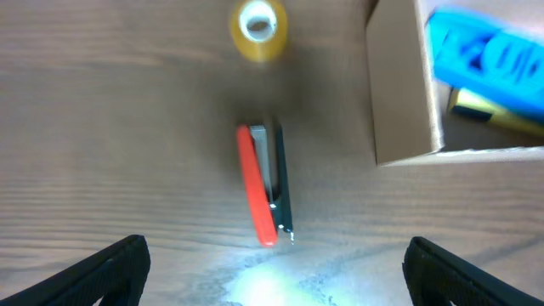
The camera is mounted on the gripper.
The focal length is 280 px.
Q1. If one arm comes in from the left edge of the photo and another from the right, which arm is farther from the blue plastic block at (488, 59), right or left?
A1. left

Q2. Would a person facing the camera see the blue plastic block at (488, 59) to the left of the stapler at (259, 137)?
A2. yes

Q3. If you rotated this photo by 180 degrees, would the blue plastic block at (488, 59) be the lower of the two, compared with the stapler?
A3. yes

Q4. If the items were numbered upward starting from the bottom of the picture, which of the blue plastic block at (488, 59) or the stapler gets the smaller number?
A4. the stapler

